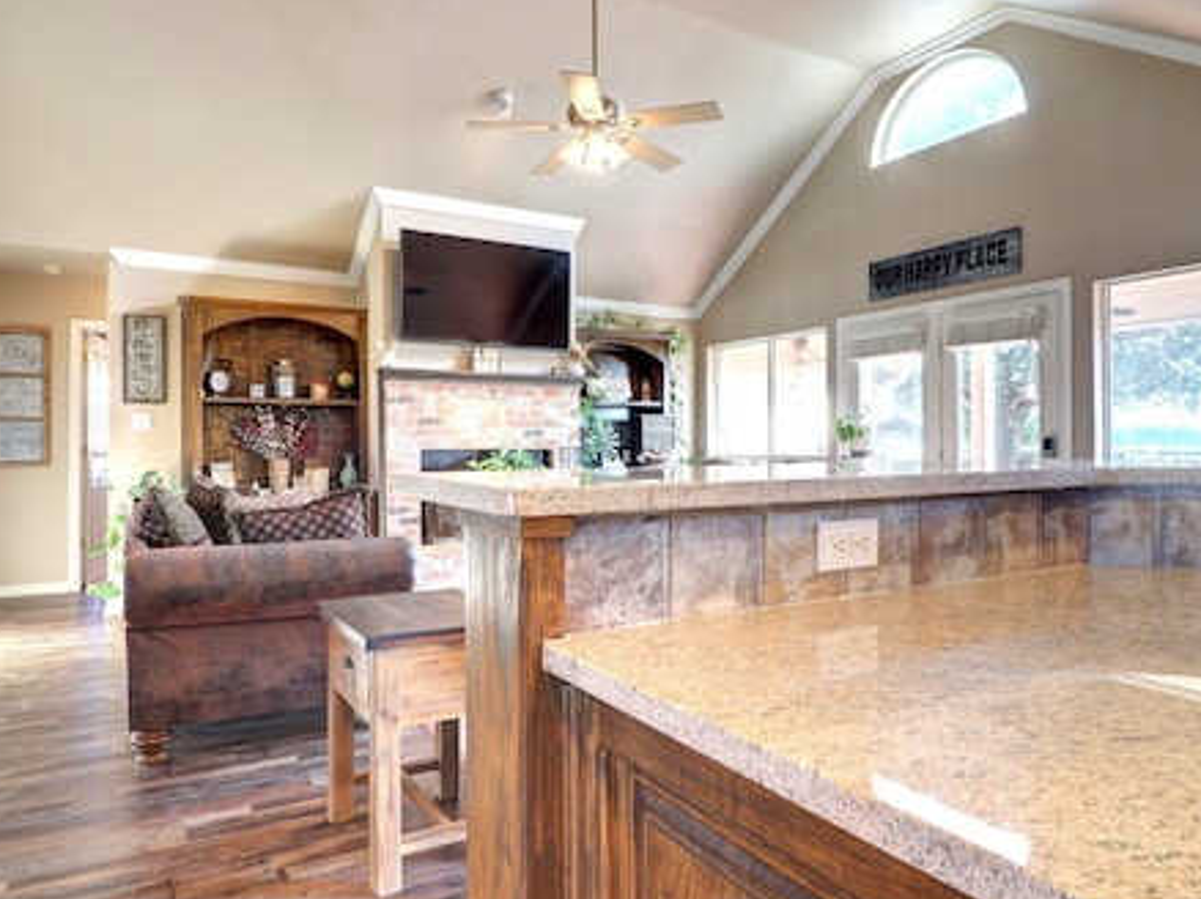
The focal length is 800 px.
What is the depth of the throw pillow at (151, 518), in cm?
326.8
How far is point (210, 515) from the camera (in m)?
3.81
